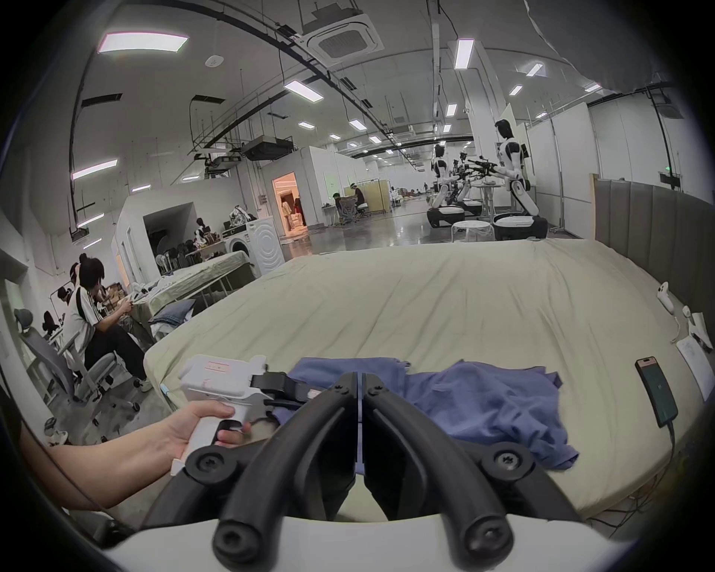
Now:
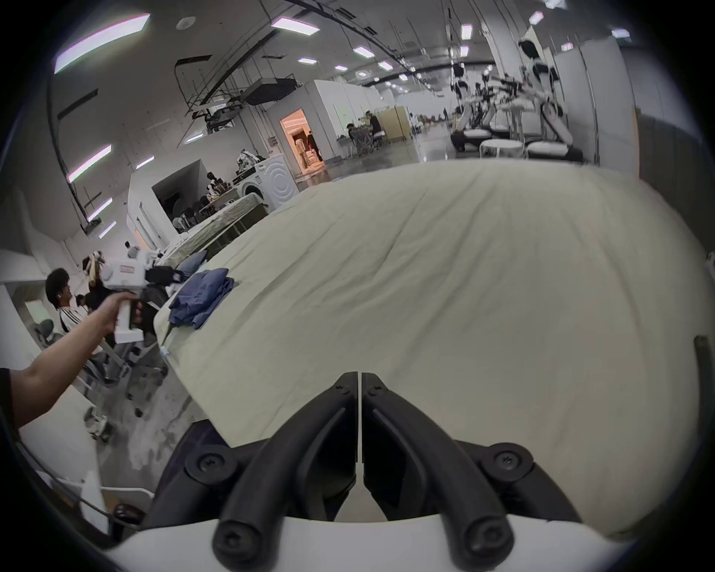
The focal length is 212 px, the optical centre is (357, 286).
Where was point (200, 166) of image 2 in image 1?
[191, 209]
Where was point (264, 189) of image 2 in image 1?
[251, 248]
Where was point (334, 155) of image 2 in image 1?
[318, 221]
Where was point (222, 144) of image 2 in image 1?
[215, 192]
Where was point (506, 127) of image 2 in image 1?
[479, 202]
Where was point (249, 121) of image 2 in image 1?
[244, 175]
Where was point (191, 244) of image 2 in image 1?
[179, 289]
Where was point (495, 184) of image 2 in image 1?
[459, 270]
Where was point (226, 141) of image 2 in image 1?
[220, 190]
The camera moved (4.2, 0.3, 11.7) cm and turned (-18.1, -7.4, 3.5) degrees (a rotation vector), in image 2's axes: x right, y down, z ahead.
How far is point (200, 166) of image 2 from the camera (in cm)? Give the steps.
In image 1: (191, 209)
Lens distortion: too large to triangulate
Depth by eye ≈ 482.9 cm
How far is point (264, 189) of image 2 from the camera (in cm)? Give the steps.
In image 1: (251, 248)
Lens distortion: too large to triangulate
Depth by eye ≈ 233.0 cm
